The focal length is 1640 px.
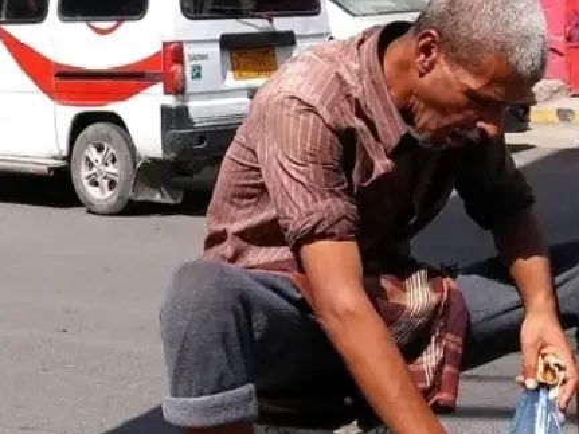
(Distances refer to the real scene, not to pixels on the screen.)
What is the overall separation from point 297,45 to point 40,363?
436 cm

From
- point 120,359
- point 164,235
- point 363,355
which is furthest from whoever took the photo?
point 164,235

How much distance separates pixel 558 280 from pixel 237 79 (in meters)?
7.10

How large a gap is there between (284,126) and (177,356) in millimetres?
483

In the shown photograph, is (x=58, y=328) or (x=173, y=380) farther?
(x=58, y=328)

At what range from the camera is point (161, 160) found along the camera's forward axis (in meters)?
10.3

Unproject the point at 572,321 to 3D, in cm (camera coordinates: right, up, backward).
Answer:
(60, -22, -343)

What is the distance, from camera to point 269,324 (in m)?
3.11

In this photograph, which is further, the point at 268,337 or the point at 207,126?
the point at 207,126

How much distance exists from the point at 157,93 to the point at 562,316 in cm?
701

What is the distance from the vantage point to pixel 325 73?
3230mm

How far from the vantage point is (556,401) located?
320 cm

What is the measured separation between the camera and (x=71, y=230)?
401 inches

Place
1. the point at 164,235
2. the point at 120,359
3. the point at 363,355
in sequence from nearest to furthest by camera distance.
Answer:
1. the point at 363,355
2. the point at 120,359
3. the point at 164,235

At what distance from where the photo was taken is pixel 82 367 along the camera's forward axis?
6.59 m

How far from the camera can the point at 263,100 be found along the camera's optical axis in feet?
10.7

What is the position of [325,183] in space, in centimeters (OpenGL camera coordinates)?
(7, 6, -309)

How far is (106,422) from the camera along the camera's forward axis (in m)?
5.72

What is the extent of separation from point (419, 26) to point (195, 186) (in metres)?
8.45

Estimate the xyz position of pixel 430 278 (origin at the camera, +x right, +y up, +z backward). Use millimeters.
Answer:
(293, -129, -3398)

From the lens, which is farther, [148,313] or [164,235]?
[164,235]

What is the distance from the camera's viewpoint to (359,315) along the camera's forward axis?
2.95 m

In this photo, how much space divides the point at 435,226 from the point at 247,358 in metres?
6.32
